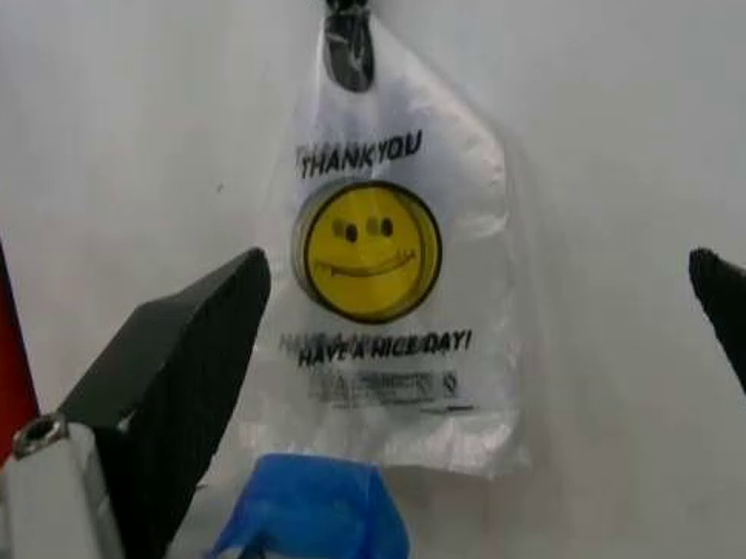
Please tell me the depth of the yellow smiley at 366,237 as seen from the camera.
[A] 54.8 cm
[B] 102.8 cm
[A] 54.8 cm
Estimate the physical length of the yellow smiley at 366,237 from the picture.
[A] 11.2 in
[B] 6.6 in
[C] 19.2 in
[B] 6.6 in
